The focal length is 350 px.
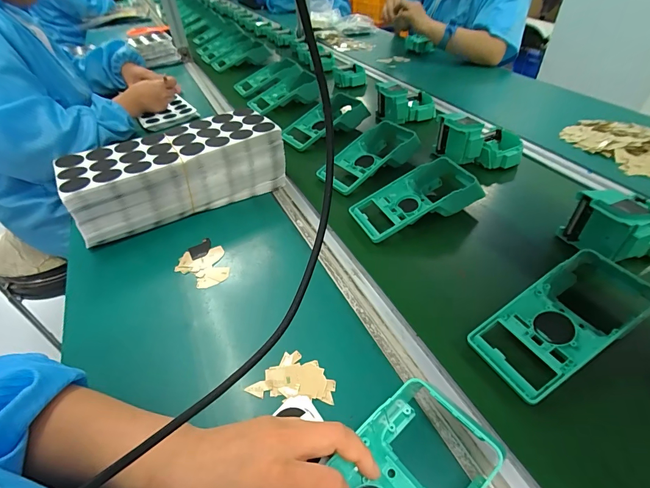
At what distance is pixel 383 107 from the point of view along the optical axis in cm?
75.7

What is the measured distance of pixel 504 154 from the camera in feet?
1.92

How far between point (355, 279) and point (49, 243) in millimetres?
734

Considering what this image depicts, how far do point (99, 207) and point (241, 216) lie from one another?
0.611 feet

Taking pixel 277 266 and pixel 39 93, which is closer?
pixel 277 266

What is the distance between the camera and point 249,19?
1.58 metres

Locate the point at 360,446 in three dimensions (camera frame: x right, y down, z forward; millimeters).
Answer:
(24, 141, 243)

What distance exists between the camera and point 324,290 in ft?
1.37

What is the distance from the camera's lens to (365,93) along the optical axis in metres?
0.94

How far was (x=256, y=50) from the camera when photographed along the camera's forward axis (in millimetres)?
1125

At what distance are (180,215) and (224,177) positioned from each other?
8.7 cm

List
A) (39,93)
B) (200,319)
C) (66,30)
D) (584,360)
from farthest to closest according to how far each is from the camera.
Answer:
(66,30) → (39,93) → (200,319) → (584,360)

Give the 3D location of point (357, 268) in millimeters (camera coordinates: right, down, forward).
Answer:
(42, 32, 450)

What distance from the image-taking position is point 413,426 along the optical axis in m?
0.30

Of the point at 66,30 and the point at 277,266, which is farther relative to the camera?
the point at 66,30

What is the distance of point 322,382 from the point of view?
332 millimetres

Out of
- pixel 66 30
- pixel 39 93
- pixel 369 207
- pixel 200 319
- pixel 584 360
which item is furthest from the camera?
pixel 66 30

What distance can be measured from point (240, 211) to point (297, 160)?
0.601 feet

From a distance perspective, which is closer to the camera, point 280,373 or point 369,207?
point 280,373

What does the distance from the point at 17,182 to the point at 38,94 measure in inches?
7.14

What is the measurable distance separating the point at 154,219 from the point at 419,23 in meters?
0.95

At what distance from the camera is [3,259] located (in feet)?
2.78

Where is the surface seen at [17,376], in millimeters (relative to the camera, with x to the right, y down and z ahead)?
(-215, 93, 245)
